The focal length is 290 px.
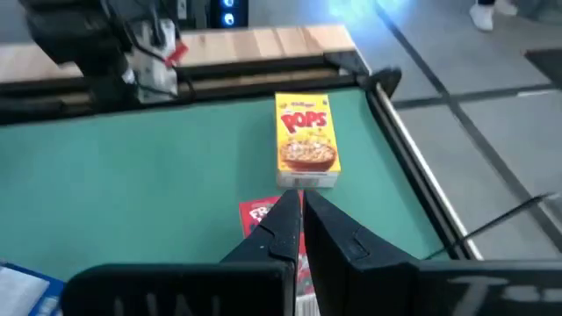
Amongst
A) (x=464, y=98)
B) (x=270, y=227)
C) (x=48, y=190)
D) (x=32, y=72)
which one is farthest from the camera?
(x=464, y=98)

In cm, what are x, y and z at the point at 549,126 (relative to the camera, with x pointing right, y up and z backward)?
(148.1, 16.8, -155.4)

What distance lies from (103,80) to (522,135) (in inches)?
74.75

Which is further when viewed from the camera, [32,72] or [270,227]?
[32,72]

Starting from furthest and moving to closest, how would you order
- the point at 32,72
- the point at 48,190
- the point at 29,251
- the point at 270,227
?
1. the point at 32,72
2. the point at 48,190
3. the point at 29,251
4. the point at 270,227

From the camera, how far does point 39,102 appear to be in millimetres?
352

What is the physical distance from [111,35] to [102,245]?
218 mm

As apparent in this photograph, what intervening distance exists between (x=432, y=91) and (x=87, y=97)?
171.8 centimetres

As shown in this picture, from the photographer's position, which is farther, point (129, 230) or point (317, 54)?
point (317, 54)

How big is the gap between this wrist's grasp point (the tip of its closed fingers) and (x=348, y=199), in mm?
232

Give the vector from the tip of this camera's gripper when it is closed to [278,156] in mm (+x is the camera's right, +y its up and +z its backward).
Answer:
(-12, 19, -197)

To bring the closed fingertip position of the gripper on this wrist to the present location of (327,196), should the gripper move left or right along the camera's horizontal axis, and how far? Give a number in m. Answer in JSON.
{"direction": "right", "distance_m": 0.044}

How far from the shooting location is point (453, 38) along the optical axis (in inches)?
75.94

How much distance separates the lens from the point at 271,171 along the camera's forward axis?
340mm

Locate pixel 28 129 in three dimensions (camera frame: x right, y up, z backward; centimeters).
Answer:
(-30.0, 3.3, -33.8)

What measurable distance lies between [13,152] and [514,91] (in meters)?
2.214

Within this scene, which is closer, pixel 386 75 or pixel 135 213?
pixel 135 213

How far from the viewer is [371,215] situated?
32.1 cm

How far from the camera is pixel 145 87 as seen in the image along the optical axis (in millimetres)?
372

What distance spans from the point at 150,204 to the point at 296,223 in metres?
0.271

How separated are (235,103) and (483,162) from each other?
146.1 centimetres

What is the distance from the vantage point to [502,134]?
4.910 ft

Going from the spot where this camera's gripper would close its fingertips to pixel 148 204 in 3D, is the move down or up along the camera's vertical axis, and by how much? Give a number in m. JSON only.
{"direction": "down", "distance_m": 0.032}

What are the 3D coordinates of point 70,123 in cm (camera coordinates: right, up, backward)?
(-25.7, 4.2, -34.8)

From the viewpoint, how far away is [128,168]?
325mm

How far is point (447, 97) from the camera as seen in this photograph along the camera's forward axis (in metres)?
1.613

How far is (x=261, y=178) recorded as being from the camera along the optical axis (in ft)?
1.097
